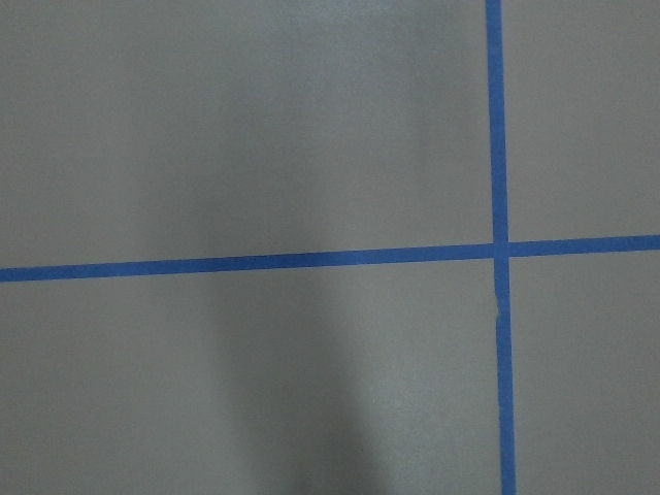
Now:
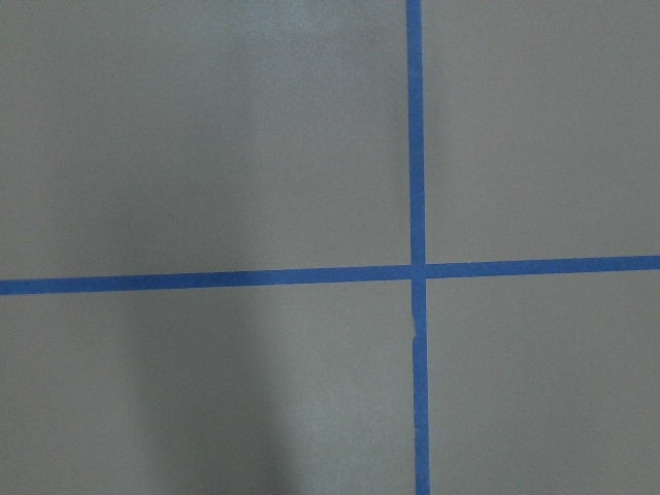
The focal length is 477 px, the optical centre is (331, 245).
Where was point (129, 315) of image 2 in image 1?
[220, 295]
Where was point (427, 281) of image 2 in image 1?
[510, 259]
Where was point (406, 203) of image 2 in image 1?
[487, 181]
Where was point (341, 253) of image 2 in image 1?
[422, 232]
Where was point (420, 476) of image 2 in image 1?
[504, 454]
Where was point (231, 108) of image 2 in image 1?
[311, 94]
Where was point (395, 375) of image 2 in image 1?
[478, 354]
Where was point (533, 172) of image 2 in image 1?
[622, 144]
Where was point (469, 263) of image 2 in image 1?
[554, 240]
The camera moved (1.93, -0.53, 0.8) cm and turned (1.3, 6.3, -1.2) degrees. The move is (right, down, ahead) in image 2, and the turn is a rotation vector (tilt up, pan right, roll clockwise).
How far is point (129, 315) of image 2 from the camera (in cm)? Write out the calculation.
Same point in image 1: (220, 295)
Lens distortion: small
Corrected for the turn = (220, 295) rotated by (-1.3, -6.3, 1.2) degrees = (161, 305)
Parallax in x = 161 - 129 = 32 px
Pixels from centre = 161 - 331 = -170 px
Depth = (focal length * move right - pixels from centre * move ahead) / parallax = (477 * 1.93 - (-170) * 0.8) / 32 = (920.61 - (-136)) / 32 = 1056.61 / 32 = 33.0 cm
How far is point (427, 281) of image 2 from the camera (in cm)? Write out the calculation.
Same point in image 1: (510, 259)
Lens distortion: small
Corrected for the turn = (510, 259) rotated by (-1.3, -6.3, 1.2) degrees = (452, 272)
Parallax in x = 452 - 427 = 25 px
Pixels from centre = 452 - 331 = 121 px
Depth = (focal length * move right - pixels from centre * move ahead) / parallax = (477 * 1.93 - 121 * 0.8) / 25 = (920.61 - 96.8) / 25 = 823.81 / 25 = 33.0 cm
